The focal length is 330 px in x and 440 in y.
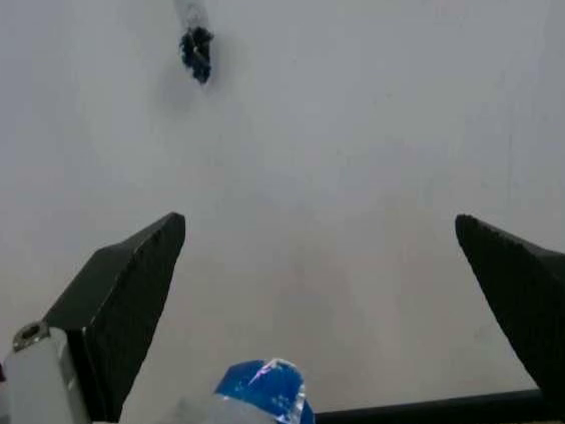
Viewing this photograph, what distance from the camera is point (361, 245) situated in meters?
0.526

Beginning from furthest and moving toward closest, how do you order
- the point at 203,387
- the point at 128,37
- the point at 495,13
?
the point at 203,387
the point at 128,37
the point at 495,13

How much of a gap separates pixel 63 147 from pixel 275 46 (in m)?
0.417

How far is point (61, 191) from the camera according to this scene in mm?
621

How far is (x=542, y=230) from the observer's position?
0.462m

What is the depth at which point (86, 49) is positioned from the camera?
0.522 m

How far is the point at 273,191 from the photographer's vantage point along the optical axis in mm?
530

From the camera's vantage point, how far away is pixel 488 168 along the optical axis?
45.2cm

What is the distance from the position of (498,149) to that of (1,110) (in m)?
0.826

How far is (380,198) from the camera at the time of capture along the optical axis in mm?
497

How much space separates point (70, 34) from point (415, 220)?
58.7cm

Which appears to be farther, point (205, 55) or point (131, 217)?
point (131, 217)

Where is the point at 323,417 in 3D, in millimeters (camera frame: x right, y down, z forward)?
(83, 315, 657)

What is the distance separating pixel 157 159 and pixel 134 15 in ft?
0.555

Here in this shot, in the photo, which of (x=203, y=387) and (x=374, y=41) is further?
(x=203, y=387)

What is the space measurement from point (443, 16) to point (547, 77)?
0.144 m

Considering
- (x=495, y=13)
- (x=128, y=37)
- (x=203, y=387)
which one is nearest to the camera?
(x=495, y=13)

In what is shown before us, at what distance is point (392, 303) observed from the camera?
548mm

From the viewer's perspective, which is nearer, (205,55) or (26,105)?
(205,55)

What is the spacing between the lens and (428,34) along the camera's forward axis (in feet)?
1.371

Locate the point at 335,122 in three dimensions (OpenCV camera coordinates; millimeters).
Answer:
(77, -98, 477)

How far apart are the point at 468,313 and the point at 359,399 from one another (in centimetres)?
23.9

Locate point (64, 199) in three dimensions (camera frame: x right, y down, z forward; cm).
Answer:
(-42.0, -1.7, 62.5)
